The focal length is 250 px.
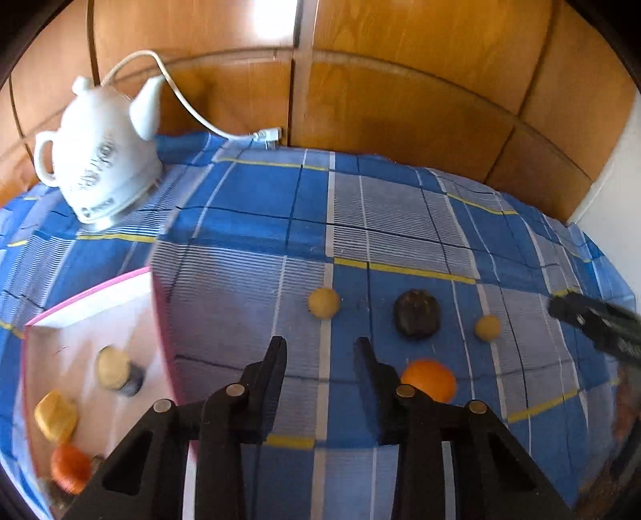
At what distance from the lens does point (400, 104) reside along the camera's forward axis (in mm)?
290

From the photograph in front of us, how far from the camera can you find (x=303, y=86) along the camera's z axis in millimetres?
277

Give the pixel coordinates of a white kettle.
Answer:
(100,160)

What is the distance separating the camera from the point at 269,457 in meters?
0.128

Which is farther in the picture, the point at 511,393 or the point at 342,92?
the point at 342,92

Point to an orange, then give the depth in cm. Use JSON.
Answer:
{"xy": [430, 378], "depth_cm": 14.2}

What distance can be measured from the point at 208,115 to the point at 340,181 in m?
0.249

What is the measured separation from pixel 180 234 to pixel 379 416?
0.235 m

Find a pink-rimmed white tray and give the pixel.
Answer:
[90,299]

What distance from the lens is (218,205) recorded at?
244 mm

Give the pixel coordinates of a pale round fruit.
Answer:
[113, 365]

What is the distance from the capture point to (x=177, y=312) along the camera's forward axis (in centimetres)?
17.5

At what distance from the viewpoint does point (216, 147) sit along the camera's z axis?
329 mm

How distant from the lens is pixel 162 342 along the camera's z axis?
13.3cm

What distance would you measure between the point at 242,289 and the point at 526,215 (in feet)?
1.732

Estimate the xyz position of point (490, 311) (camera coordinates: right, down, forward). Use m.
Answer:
(0.185, 0.035, 0.217)

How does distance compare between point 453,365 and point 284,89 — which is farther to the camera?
point 284,89

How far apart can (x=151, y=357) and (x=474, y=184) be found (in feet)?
1.719

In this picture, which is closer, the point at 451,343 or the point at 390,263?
the point at 451,343

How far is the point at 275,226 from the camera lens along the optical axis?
0.785 ft

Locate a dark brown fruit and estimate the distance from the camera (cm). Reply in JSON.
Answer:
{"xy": [416, 313], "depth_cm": 18.4}

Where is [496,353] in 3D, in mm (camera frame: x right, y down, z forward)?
(178, 74, 190)

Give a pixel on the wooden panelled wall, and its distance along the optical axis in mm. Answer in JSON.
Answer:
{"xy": [401, 99], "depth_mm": 284}
